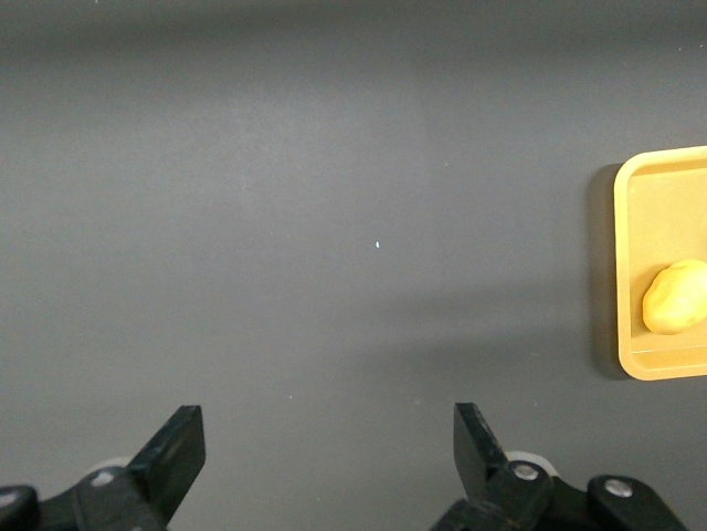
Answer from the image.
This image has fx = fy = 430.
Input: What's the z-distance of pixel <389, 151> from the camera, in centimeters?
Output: 49.9
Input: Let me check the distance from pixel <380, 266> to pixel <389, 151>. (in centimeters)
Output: 13.5
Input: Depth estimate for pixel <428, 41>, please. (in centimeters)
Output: 48.2
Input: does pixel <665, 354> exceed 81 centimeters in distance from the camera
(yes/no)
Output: no
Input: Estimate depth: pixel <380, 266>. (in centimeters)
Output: 51.8
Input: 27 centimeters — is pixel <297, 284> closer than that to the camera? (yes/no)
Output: no
